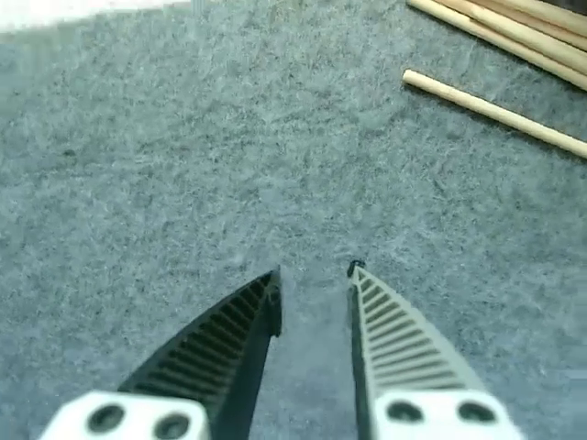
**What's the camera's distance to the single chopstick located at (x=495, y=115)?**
~194 mm

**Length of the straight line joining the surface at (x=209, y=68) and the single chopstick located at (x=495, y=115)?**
~144 mm

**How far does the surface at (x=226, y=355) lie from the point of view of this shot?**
~97 mm

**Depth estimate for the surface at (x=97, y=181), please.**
~223 mm

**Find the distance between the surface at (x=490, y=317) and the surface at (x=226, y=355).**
~145 mm

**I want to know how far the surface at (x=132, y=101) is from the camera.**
~222 mm

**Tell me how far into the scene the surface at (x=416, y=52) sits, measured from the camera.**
~203 mm

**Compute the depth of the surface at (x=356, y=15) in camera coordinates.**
~209 mm

